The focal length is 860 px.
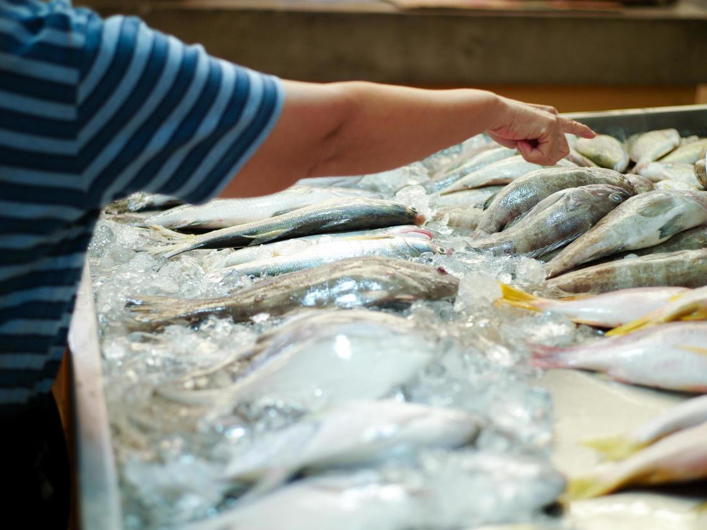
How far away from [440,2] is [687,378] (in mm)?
4179

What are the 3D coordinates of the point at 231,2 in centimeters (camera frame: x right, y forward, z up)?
(-74, 524, 161)

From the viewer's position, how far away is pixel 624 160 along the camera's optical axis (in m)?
3.02

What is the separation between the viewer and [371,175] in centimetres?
297

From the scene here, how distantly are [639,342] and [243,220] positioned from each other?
126 centimetres

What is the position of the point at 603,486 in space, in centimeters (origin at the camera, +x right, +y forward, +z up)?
(41, 141, -36)

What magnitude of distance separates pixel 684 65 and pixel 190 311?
186 inches

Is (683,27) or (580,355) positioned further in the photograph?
(683,27)

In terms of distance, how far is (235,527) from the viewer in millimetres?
1261

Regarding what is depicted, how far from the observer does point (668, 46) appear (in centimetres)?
553

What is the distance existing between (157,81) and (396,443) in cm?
69

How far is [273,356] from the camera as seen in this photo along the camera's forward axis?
5.22 ft

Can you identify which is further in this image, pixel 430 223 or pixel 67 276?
pixel 430 223

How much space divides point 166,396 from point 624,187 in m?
1.56

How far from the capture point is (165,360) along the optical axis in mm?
1674

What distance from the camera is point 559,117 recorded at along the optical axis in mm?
2288

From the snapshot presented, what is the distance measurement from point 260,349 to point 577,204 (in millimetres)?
1119

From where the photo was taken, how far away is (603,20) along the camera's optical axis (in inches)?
212

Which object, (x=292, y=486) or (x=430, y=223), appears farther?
(x=430, y=223)

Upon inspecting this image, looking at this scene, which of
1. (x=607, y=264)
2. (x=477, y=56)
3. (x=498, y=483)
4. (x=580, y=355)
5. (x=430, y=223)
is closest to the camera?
(x=498, y=483)

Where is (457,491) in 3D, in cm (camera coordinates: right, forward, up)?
(16, 128, -34)

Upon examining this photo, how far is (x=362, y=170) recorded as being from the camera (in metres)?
1.74

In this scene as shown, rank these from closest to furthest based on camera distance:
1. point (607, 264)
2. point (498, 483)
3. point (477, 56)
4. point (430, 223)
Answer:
point (498, 483)
point (607, 264)
point (430, 223)
point (477, 56)
